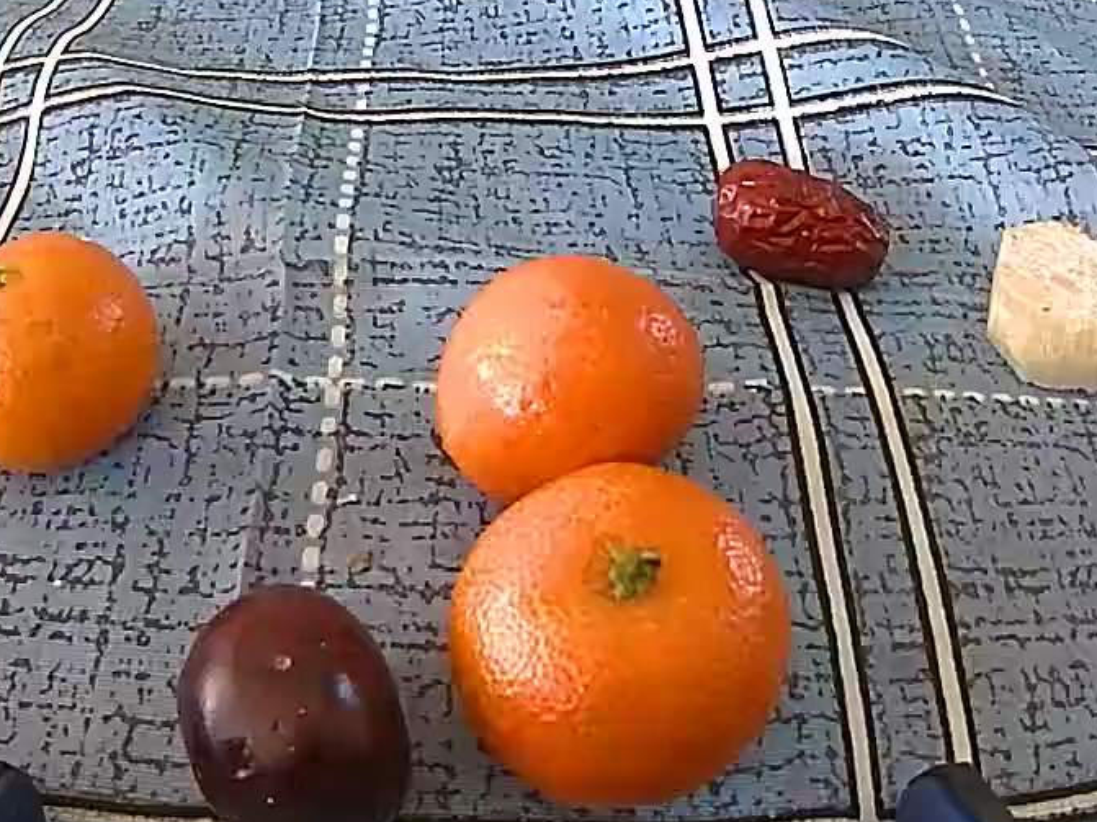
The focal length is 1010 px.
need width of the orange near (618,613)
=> about 1.4 inches
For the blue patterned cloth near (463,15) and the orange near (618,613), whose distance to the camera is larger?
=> the blue patterned cloth
